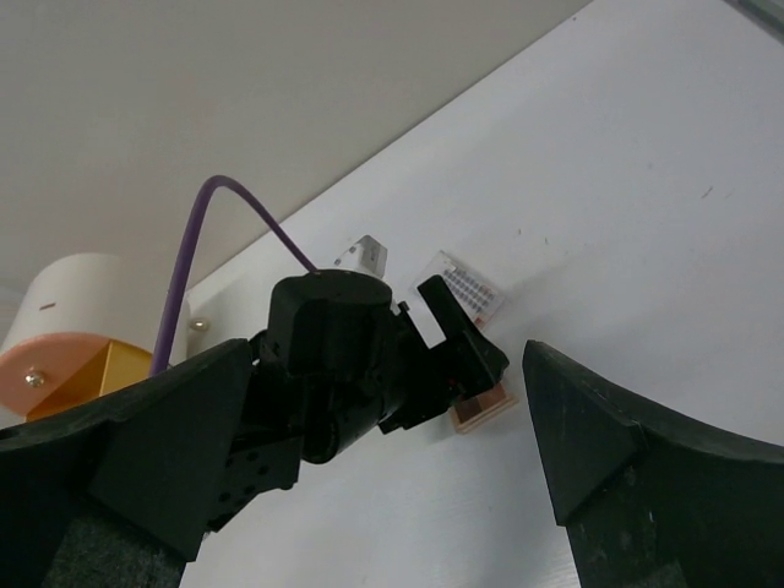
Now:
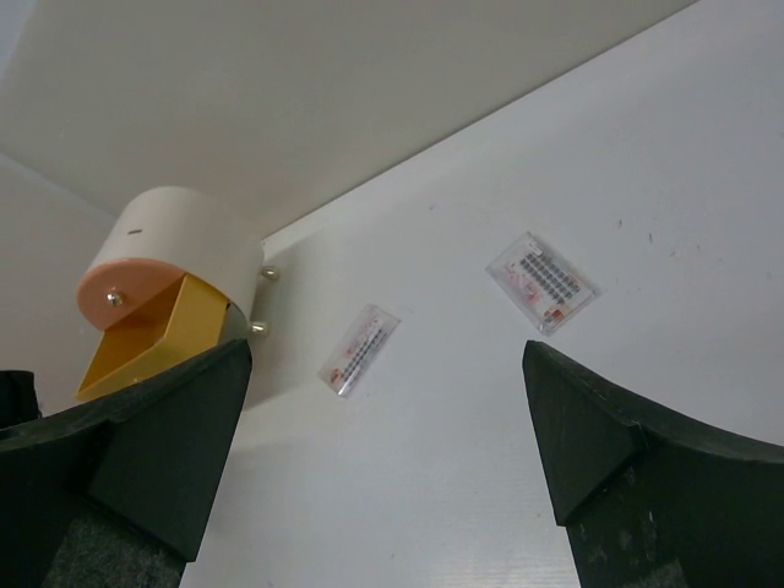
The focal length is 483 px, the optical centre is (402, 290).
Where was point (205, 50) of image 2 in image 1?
[98, 114]
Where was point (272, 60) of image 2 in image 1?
[170, 117]
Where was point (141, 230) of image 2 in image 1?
[54, 304]
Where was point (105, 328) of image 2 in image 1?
[28, 412]
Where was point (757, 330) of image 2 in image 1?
[642, 309]
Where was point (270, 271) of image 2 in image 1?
[198, 323]
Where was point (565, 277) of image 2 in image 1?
[480, 287]
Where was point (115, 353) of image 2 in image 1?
hidden
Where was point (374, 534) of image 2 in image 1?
[343, 563]
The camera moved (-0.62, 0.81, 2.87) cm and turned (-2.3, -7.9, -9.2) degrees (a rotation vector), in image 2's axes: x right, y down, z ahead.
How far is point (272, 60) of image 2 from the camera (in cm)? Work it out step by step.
Same point in image 1: (170, 117)
Lens distortion: small
Without the rotation = (170, 117) rotated by (2.3, 7.9, 9.2) degrees = (274, 75)
Parallax in y = 75 − 60 = 15 px
Pixels from centre = 75 − 290 = -215 px
Depth = (focal length × move down − pixels from centre × move ahead) / parallax = (483 × 0.81 − (-215) × 2.87) / 15 = (391.23 − (-617.05)) / 15 = 1008.28 / 15 = 67.2 cm
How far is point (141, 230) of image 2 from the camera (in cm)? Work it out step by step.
Same point in image 1: (54, 304)
Lens distortion: small
Without the rotation = (54, 304) rotated by (2.3, 7.9, 9.2) degrees = (149, 238)
Parallax in x = 149 − 141 = 8 px, too small to triangulate
Estimated depth ≈ 67.5 cm
